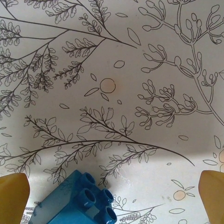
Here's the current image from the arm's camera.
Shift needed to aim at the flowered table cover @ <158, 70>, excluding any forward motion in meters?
right by 0.026 metres, up by 0.049 metres
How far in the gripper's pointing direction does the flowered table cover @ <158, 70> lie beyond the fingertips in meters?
0.038 metres
